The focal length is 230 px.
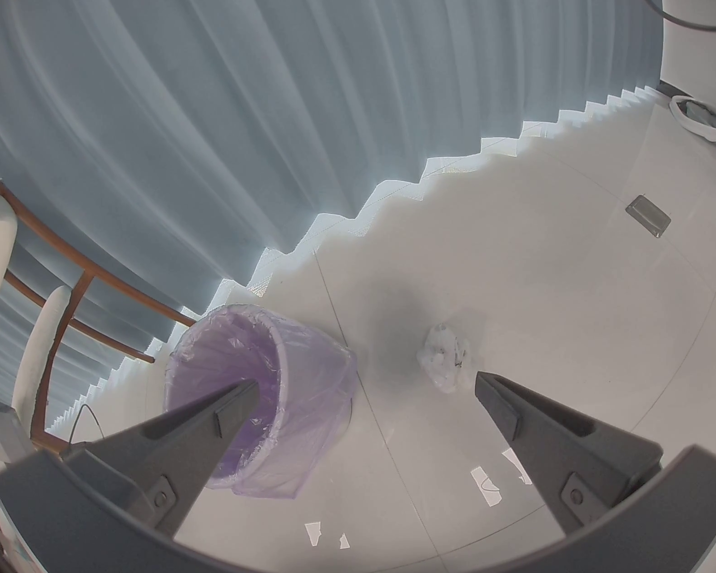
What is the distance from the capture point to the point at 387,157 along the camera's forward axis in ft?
1.940

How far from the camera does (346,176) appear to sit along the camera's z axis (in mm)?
545

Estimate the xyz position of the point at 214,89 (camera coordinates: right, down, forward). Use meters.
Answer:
(-0.282, -0.367, 0.315)

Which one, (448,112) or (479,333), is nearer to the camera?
(479,333)

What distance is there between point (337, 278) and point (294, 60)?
477 mm

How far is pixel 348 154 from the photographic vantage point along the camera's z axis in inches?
20.57

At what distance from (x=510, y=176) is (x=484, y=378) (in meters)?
0.678

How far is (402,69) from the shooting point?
1.298 ft

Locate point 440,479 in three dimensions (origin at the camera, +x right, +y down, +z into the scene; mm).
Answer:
(122, 301, 294)

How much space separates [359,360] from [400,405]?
120 millimetres

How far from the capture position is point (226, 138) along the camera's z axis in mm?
381

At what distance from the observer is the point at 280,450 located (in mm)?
220

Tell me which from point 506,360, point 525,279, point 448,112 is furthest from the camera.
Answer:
point 448,112

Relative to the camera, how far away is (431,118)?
0.551 m

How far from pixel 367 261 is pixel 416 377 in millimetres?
292

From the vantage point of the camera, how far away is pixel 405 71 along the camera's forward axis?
417mm

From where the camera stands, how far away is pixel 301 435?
0.246 meters

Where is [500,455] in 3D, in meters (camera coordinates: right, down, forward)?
(0.211, 0.261, 0.276)

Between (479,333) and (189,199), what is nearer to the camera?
(479,333)

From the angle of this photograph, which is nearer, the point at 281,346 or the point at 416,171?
the point at 281,346

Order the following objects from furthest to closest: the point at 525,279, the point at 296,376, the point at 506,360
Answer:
the point at 525,279 → the point at 506,360 → the point at 296,376

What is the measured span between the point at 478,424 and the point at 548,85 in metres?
0.992

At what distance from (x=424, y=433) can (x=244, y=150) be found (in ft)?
2.086
